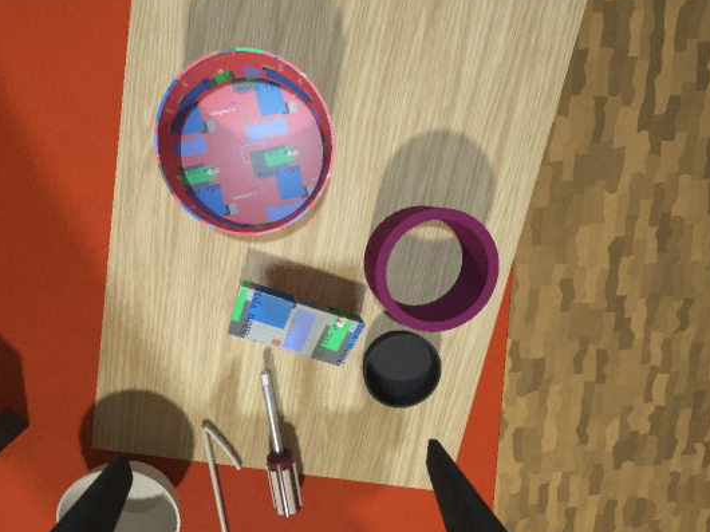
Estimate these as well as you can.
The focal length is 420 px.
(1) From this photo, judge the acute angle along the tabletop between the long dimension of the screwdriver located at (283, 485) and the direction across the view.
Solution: approximately 83°
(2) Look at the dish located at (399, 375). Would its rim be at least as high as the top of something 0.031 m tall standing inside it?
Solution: nope
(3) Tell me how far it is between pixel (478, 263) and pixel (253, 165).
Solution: approximately 0.187 m
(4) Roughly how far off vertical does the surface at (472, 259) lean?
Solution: approximately 0°
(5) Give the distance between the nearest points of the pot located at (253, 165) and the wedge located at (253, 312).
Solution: approximately 0.044 m
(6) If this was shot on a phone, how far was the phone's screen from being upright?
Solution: approximately 77°
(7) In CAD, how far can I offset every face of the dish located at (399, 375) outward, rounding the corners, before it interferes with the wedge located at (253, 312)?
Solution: approximately 0.014 m
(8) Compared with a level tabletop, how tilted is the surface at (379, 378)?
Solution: approximately 1°
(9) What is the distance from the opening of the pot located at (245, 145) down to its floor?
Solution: approximately 0.053 m
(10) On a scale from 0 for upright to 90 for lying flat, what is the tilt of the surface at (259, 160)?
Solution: approximately 90°
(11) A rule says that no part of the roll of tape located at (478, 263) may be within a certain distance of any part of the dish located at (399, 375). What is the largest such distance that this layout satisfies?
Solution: approximately 0.013 m
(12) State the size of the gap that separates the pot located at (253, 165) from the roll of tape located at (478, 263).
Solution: approximately 0.056 m
